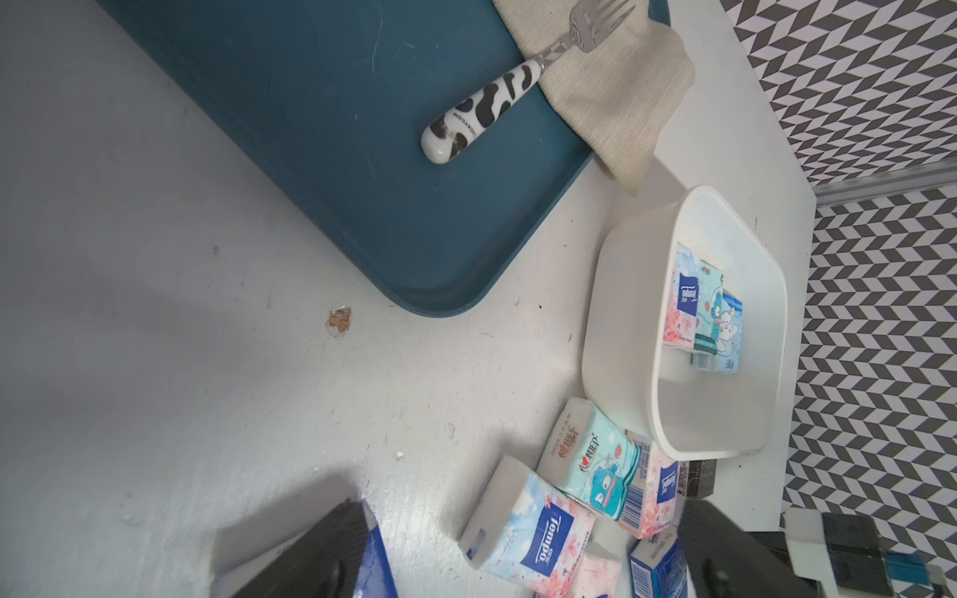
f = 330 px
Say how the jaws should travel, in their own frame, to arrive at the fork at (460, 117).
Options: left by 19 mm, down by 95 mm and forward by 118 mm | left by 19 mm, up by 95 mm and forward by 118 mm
left by 19 mm, up by 95 mm and forward by 118 mm
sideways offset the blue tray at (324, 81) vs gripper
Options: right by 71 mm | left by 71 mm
left by 71 mm
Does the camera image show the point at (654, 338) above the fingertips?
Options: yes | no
yes
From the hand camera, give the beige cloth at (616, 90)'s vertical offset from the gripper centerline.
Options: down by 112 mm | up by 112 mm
up by 112 mm
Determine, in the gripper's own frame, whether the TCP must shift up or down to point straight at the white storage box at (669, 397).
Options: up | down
down
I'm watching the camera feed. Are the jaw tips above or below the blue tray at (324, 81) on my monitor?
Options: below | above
below
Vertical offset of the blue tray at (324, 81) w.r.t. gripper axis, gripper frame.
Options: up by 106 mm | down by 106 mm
up by 106 mm
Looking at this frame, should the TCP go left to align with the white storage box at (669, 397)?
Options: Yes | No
No
